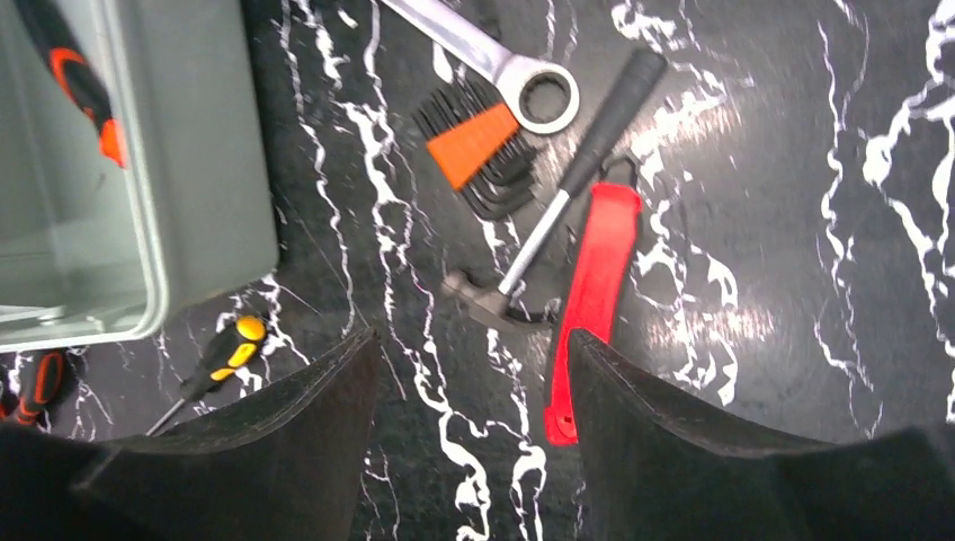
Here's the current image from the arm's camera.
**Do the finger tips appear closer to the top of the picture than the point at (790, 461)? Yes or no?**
Yes.

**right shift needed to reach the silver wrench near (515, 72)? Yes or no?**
Yes.

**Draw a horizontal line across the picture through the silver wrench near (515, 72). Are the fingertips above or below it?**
Below.

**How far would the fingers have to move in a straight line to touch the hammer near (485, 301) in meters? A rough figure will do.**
About 0.12 m.

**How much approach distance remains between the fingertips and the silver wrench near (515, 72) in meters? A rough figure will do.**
About 0.16 m.

